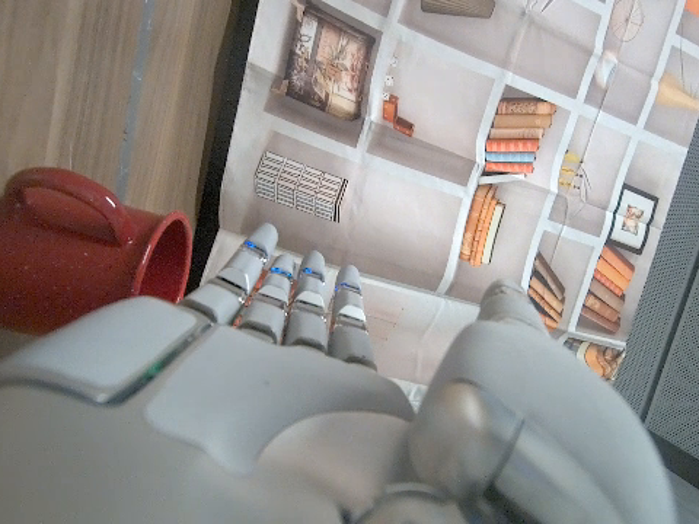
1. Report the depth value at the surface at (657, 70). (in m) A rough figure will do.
It's 0.58 m away.
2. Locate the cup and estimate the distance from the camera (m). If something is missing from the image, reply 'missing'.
(64, 251), 0.17 m
